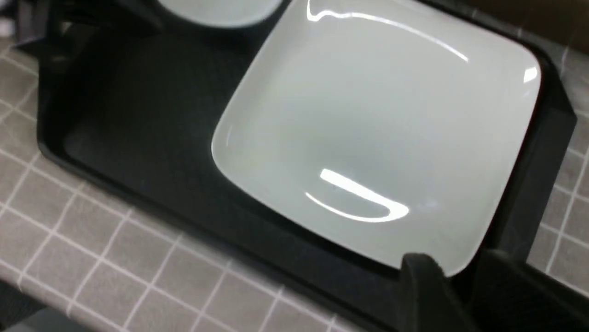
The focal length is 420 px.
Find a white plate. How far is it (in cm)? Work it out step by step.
Location: (373, 126)
Edge pixels: (249, 69), (508, 177)
Apparent size = sqrt((508 - 249)**2 + (177 - 69)**2) = 281 px
Physical size ~ 24.0 cm
Distance = focal length * physical size / apparent size = 420 * 24.0 / 281 = 35.9 cm
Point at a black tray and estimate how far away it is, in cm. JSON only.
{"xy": [131, 107], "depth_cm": 37.4}
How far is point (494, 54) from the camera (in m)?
0.38
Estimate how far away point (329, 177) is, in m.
0.36
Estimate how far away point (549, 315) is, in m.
0.08
